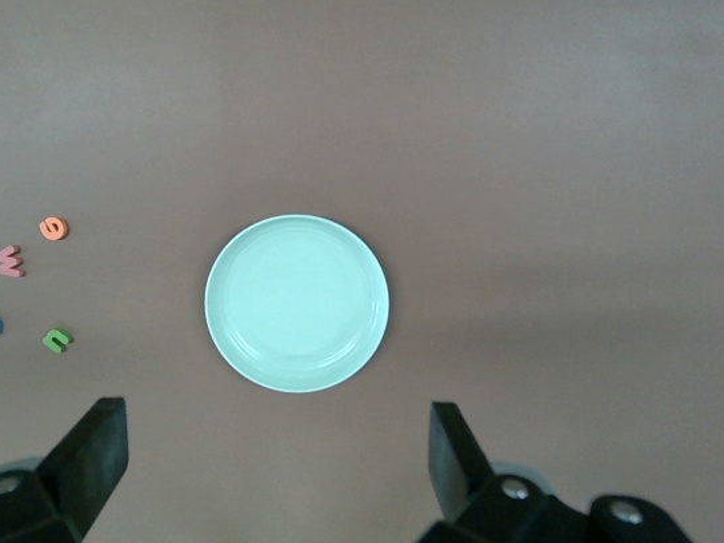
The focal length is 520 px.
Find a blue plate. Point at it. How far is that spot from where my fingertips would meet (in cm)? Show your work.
Where the fingertips would meet: at (282, 412), depth ≈ 16.4 cm
Blue plate: at (296, 303), depth ≈ 57.8 cm
Forward = object depth − fingertip depth = 57.8 − 16.4 = 41.4 cm
Right of the fingertips ≈ -1.2 cm
Down from the fingertips ≈ 2.8 cm
Total distance = √(forward² + right² + down²) = √(41.4² + (-1.2)² + 2.8²) = 41.5 cm
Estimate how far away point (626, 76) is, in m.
0.544
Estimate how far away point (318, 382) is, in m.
0.577
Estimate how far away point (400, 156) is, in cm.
55.8
